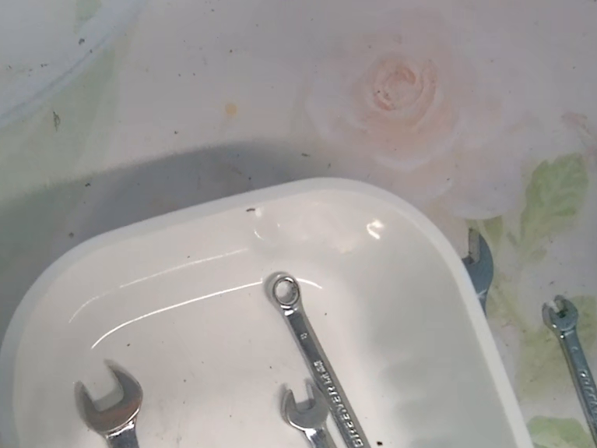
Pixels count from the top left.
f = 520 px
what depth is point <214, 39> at approx. 27.3 cm
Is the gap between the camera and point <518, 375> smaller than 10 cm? no
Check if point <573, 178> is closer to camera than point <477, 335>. no
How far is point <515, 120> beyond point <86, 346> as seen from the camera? approx. 9.7 cm
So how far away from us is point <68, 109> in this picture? approx. 24.1 cm
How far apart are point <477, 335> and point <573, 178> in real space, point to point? approx. 15.1 cm
